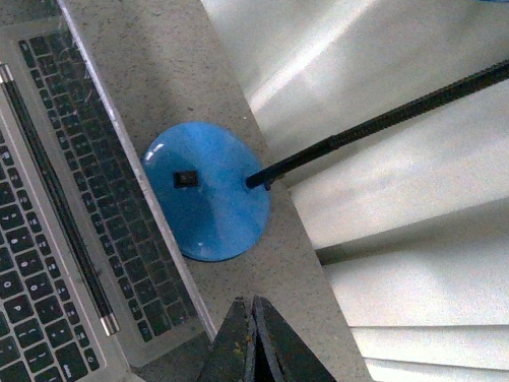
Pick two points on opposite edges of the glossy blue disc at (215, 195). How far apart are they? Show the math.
Real size ~ 13.9 cm
Endpoints: (183, 123), (241, 253)
Size in the image = sqrt((241 - 183)**2 + (253 - 123)**2) = 142 px
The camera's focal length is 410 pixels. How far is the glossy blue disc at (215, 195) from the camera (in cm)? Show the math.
Distance from the camera = focal length * real size / size in the image = 410 * 13.9 / 142 = 40.1 cm
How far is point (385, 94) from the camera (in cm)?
35.1
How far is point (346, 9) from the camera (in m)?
0.33
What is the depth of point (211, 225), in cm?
37.5
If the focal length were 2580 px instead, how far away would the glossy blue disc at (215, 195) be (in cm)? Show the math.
Distance from the camera = focal length * real size / size in the image = 2580 * 13.9 / 142 = 252.5 cm
